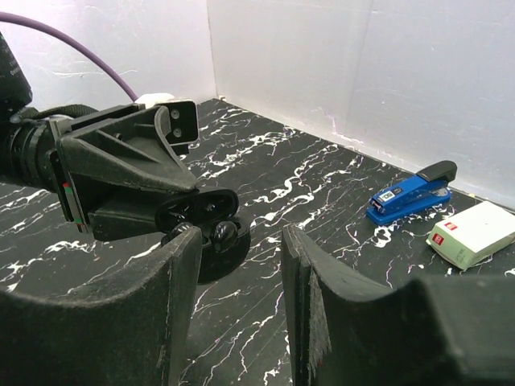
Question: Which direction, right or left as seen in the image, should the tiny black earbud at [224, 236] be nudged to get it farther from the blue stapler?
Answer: Left

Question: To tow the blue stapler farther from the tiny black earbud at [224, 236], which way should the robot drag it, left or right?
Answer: Right

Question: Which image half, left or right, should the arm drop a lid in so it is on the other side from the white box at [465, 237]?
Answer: Left

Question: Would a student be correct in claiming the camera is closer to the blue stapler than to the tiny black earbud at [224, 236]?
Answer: No

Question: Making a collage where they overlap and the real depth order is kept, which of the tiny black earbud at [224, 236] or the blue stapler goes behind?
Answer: The blue stapler

